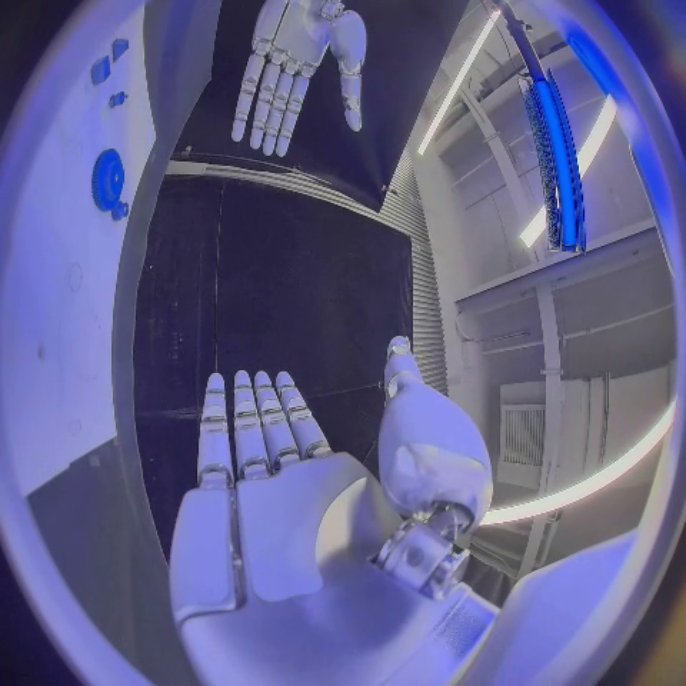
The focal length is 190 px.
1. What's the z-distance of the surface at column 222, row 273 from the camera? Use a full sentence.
The distance from the camera to the surface at column 222, row 273 is 26.1 inches.
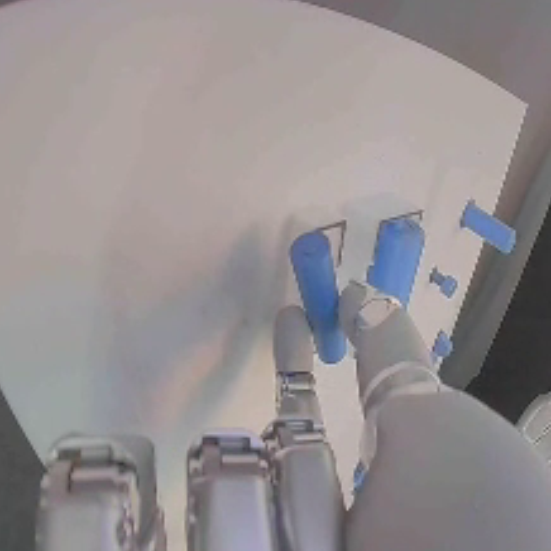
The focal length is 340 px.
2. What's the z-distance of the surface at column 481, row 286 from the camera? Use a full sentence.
The distance from the camera to the surface at column 481, row 286 is 15.7 inches.
